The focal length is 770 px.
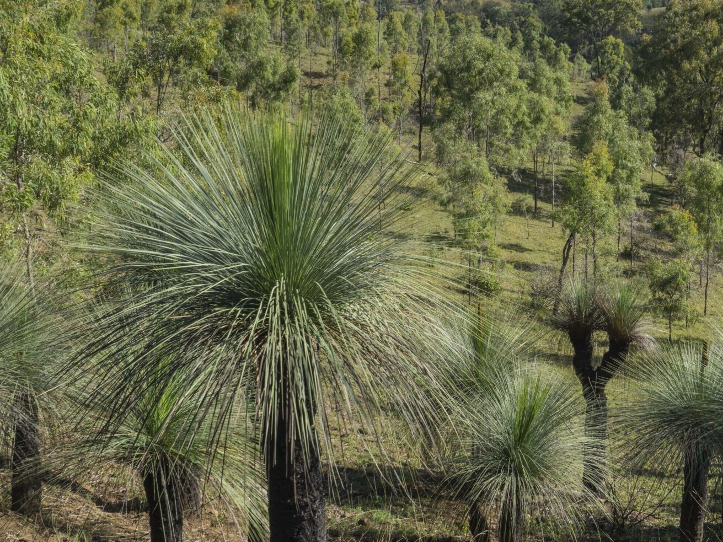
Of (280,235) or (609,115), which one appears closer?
(280,235)

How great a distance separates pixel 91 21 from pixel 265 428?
44.4 meters

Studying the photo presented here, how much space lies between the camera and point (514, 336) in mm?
11396

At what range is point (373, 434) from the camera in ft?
17.4

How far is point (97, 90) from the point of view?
42.9ft

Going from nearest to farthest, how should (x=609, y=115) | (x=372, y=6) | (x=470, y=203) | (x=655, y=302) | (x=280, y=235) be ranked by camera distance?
1. (x=280, y=235)
2. (x=655, y=302)
3. (x=470, y=203)
4. (x=609, y=115)
5. (x=372, y=6)

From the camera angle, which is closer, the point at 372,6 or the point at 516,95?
the point at 516,95

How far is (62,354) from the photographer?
6959 mm

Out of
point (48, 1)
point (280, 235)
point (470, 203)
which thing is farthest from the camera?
point (470, 203)

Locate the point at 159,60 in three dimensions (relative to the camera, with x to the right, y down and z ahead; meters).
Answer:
(-4.65, -4.94, 18.50)

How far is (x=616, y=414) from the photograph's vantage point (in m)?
9.32

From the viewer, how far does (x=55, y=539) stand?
35.6ft

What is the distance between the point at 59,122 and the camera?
12.0 m

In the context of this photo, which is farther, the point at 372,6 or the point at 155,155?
the point at 372,6

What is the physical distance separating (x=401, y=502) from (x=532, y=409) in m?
4.69

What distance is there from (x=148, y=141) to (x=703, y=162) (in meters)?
20.2

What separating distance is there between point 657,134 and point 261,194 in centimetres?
4865

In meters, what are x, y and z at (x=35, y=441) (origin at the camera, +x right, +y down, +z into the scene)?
(-3.49, 1.82, 9.31)

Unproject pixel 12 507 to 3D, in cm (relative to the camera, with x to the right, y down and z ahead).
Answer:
(-448, 305, 1131)

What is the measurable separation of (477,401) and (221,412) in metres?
5.40

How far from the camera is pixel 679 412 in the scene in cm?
782

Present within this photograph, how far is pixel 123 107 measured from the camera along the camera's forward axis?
56.9 feet

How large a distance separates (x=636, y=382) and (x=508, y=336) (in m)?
2.72
